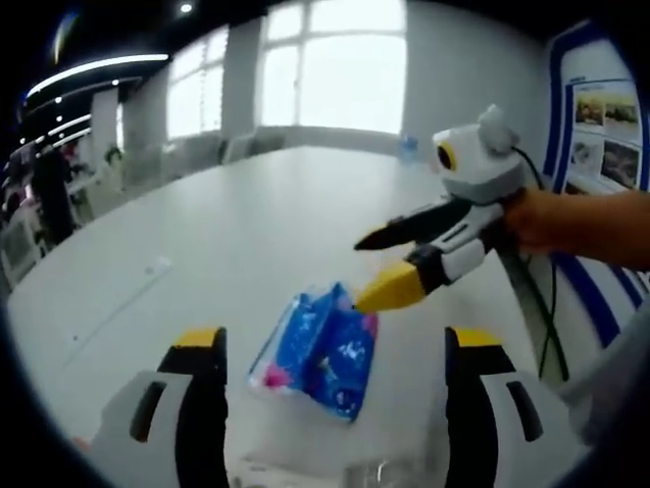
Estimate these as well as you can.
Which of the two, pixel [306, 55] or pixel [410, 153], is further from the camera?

pixel [306, 55]

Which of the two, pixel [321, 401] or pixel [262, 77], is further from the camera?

pixel [262, 77]

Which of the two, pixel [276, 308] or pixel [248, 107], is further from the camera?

pixel [248, 107]

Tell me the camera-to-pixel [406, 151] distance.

~1.191 metres

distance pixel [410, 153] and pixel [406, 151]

~0.029 metres

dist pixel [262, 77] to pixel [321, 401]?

~3.014 metres

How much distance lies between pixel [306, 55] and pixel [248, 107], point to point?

~0.994 metres

